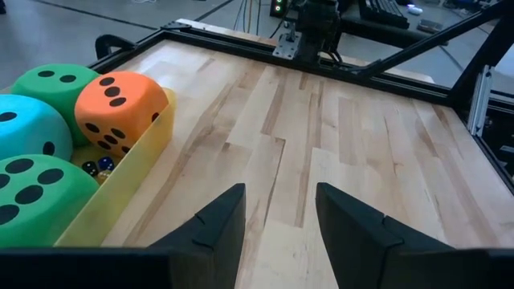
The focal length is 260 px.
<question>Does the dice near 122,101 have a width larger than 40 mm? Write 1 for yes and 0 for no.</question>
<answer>1</answer>
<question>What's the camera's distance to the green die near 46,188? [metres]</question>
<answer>0.198 m</answer>
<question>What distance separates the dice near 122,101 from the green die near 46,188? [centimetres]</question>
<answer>12.3 cm</answer>
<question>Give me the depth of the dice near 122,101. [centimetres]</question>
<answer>28.8 cm</answer>
